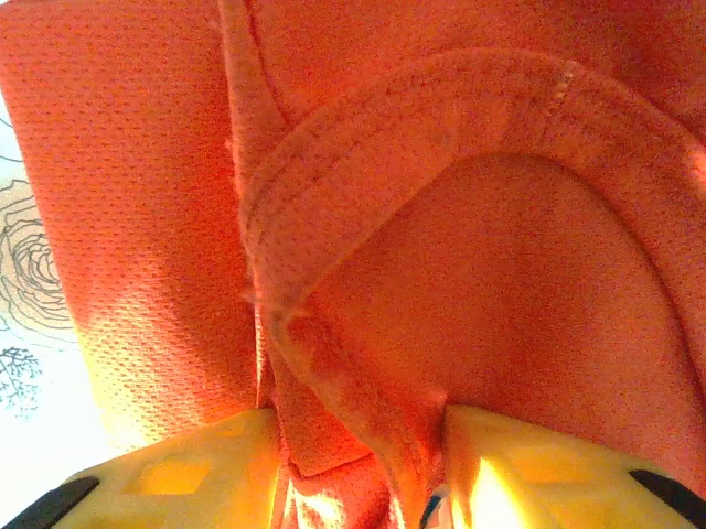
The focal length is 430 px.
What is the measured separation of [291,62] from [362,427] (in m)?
0.07

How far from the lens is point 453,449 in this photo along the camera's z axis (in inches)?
3.28

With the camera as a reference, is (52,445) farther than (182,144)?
Yes

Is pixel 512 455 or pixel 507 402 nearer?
pixel 512 455

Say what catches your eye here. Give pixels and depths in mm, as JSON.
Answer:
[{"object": "collar", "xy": [441, 122], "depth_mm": 77}]

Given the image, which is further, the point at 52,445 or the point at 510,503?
the point at 52,445

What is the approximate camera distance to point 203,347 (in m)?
0.08

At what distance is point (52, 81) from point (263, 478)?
78 mm

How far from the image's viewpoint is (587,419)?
9.4 centimetres

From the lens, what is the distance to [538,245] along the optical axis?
86 mm

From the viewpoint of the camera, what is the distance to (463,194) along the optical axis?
8.3cm

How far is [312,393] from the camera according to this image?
8.4cm

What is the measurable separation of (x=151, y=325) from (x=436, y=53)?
0.234 feet

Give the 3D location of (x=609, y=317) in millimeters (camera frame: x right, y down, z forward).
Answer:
(53, 11, 90)

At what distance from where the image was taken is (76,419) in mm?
109

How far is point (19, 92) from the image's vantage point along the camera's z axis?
70mm

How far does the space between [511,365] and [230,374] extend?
0.06m

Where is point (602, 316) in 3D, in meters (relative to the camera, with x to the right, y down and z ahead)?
(0.052, 0.011, 0.089)
